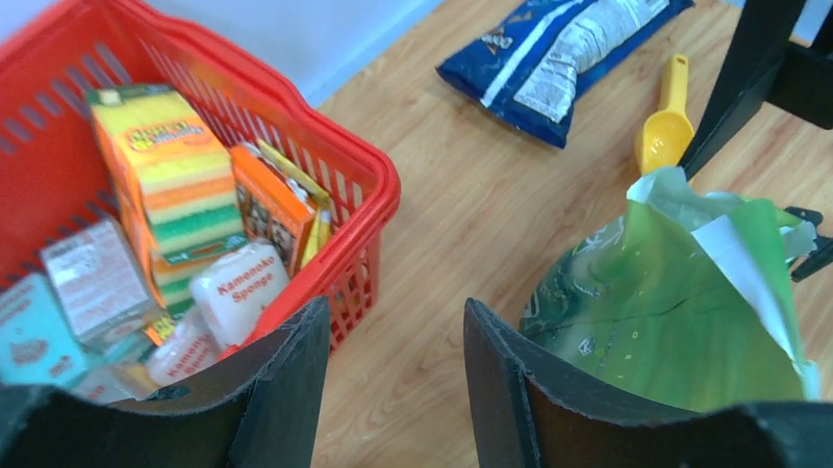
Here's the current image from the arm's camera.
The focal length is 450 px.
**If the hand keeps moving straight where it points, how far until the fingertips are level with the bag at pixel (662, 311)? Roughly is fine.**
2 inches or so.

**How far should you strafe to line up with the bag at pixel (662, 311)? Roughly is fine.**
6 inches right, approximately.

